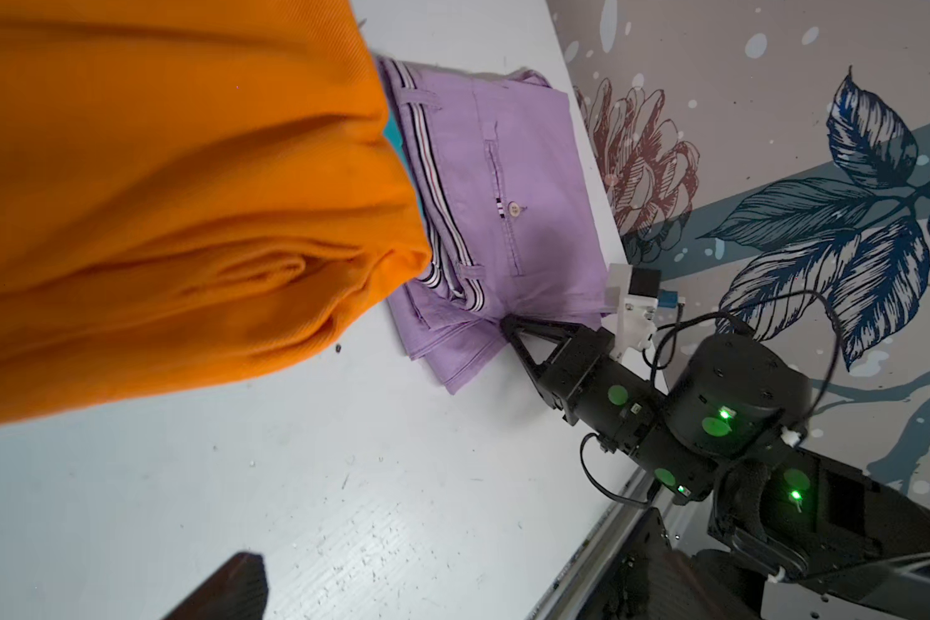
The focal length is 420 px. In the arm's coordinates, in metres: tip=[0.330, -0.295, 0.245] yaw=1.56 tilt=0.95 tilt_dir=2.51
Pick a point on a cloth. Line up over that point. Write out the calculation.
Cloth: at (143, 215)
Going straight down, the gripper lands at: (233, 488)
Offset right in the picture ≈ -0.068 m
Offset up in the picture ≈ 0.102 m
Picture right, in the arm's axes = (cos(yaw), sin(yaw)) = (cos(1.56), sin(1.56)) = (0.011, 1.000)
Picture up, in the arm's axes = (-sin(yaw), cos(yaw)) = (-1.000, 0.011)
Move = offset right · picture right + offset up · picture up = -0.068 · (0.011, 1.000) + 0.102 · (-1.000, 0.011) = (-0.103, -0.067) m
Goal = tip + move = (0.330, -0.295) + (-0.103, -0.067) = (0.227, -0.362) m
Length of the move = √((-0.103)² + (-0.067)²) = 0.123 m
Lined up already (within 0.02 m)? 0.123 ≥ 0.02, so no
